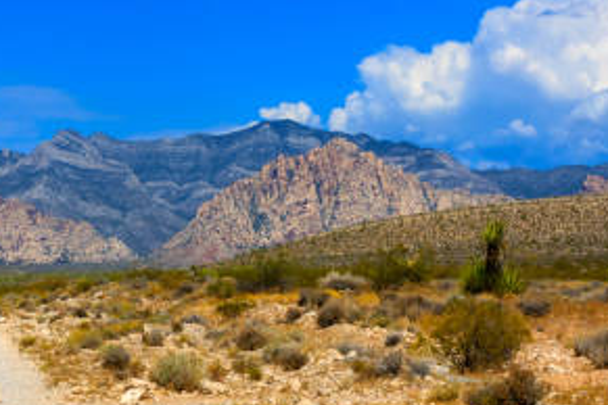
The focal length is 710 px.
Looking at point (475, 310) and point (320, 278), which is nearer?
point (475, 310)

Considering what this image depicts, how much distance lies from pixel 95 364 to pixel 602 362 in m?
12.4

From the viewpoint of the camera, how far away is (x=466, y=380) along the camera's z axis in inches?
585

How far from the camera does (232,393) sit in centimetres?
1588

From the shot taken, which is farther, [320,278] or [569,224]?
[569,224]

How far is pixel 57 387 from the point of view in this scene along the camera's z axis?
16.9 metres

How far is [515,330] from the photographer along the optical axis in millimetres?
17198

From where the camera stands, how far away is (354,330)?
21744mm

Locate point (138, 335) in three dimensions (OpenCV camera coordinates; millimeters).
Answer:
(-5681, 4583, 23698)

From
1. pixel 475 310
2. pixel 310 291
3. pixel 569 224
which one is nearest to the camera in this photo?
pixel 475 310

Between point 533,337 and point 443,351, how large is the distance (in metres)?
3.05

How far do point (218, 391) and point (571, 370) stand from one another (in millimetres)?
7432

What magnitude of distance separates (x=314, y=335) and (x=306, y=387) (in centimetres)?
625

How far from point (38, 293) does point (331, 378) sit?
1555 inches

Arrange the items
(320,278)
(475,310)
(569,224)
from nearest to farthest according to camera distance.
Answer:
(475,310), (320,278), (569,224)

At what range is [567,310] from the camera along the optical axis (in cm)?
2285

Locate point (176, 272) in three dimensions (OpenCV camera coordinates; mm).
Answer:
(-9586, 5280, 52212)

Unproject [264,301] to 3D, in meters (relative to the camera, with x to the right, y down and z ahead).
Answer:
(-1.71, 4.16, 29.46)

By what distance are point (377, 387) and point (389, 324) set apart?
671 centimetres

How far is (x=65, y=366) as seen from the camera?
1894 centimetres

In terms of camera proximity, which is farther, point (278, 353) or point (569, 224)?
point (569, 224)

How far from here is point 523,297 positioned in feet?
86.5

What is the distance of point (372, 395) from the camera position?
14.5 metres
